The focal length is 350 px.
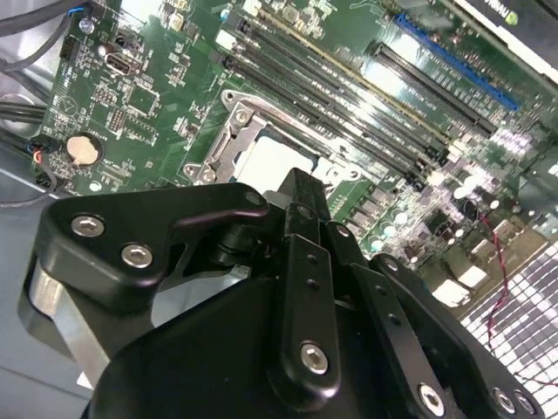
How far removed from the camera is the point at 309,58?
7.83 inches

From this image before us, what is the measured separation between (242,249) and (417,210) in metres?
0.17

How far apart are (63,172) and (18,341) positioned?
122 mm

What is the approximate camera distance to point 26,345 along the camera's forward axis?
0.16m

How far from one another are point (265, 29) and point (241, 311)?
0.544 feet

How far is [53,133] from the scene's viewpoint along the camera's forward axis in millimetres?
226

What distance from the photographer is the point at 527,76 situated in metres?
0.14

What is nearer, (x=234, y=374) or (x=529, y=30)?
(x=234, y=374)

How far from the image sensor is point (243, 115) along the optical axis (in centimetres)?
21.2

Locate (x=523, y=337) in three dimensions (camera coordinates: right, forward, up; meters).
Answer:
(0.219, 0.304, -0.116)

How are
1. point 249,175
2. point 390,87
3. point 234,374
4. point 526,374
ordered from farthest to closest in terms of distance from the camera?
point 526,374, point 249,175, point 390,87, point 234,374

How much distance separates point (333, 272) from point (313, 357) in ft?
0.15

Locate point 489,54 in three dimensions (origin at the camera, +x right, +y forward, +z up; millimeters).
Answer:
(90, 144, 64)

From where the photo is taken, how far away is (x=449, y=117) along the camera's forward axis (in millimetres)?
213

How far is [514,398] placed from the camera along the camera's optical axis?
0.08 metres

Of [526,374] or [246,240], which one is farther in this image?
[526,374]

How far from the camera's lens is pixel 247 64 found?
201 mm

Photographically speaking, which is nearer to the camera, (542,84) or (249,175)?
(542,84)

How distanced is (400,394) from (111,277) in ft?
0.20

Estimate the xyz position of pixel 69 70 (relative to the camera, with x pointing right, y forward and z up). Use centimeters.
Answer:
(-12.7, 20.8, 8.3)

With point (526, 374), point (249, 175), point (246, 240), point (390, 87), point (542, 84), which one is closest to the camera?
point (246, 240)

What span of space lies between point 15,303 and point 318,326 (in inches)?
6.77

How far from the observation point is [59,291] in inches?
2.83
